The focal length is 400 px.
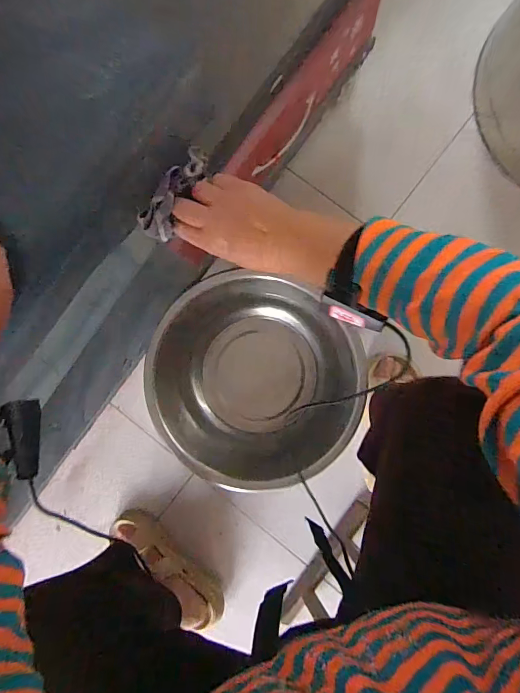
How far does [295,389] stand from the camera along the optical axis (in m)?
0.80

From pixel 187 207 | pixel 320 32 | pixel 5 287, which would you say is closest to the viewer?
pixel 5 287

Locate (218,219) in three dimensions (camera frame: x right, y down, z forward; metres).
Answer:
(-0.041, -0.126, 0.399)

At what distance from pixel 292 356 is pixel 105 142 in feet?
1.57

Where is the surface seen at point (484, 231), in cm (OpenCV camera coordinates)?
(43.8, -22.5, 79.9)

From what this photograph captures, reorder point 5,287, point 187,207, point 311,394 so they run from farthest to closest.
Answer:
point 311,394
point 187,207
point 5,287

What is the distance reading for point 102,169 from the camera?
2.073 feet

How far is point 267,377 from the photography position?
80.3 cm

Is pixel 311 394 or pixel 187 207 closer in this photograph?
pixel 187 207

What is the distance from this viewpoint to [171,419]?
2.417 ft

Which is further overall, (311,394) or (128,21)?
(311,394)

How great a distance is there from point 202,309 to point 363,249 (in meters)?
0.46

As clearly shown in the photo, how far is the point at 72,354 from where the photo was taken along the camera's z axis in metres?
0.59

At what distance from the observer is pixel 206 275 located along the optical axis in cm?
70.6

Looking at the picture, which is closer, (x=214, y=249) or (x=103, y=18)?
(x=214, y=249)

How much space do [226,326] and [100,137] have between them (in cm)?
36.9

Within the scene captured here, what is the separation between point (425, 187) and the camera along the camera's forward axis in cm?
78.2

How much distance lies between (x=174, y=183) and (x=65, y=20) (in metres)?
0.34

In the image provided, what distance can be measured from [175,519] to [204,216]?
0.65 meters

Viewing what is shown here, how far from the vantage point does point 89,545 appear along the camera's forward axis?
27.32 inches

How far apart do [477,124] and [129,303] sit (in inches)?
27.60

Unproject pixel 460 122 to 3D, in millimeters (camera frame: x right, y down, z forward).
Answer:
(370, -415, 755)

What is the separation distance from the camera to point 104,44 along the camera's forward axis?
56.3 centimetres
